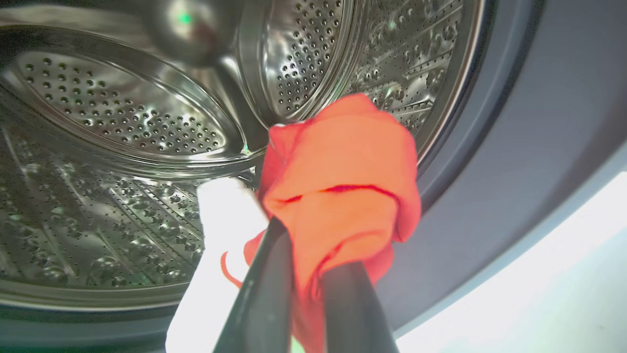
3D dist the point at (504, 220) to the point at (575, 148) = 2.3 inches.
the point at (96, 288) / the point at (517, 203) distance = 11.4 inches.
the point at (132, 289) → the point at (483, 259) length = 10.2 inches.
